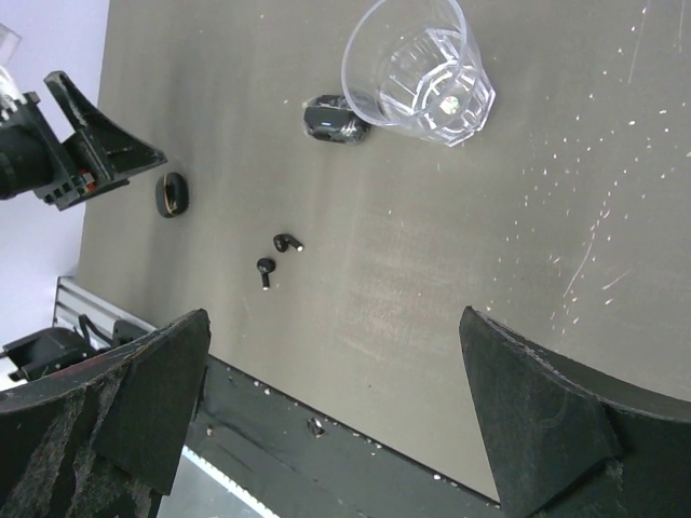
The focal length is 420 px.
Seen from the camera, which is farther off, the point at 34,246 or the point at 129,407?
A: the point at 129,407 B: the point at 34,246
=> B
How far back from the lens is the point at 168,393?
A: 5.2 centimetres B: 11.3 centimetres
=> B
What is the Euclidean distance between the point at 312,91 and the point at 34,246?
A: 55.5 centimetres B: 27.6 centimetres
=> A
